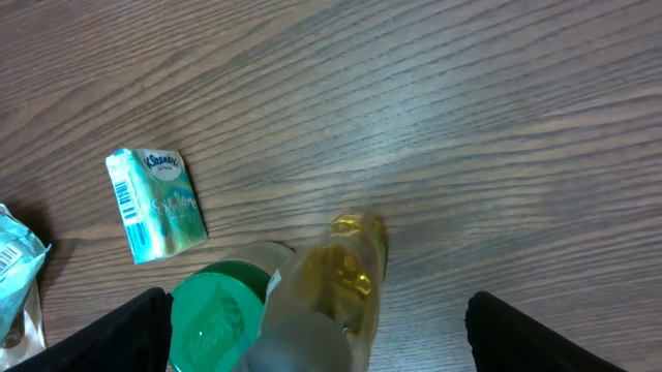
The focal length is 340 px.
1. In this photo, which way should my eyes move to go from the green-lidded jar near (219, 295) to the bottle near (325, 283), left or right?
Right.
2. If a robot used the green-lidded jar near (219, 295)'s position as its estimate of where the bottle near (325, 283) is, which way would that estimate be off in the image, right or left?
Left.
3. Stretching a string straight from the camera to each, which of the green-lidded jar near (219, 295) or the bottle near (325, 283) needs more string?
The green-lidded jar.
